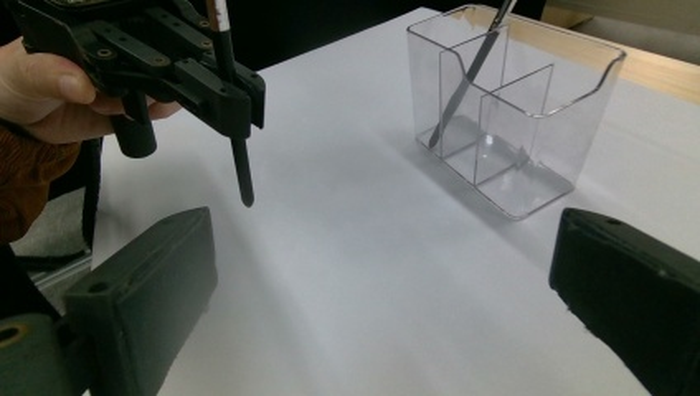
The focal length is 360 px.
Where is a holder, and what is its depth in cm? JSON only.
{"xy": [514, 108], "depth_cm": 19.8}
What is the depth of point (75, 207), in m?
1.46
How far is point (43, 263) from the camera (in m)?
1.21
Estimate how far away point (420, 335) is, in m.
0.20
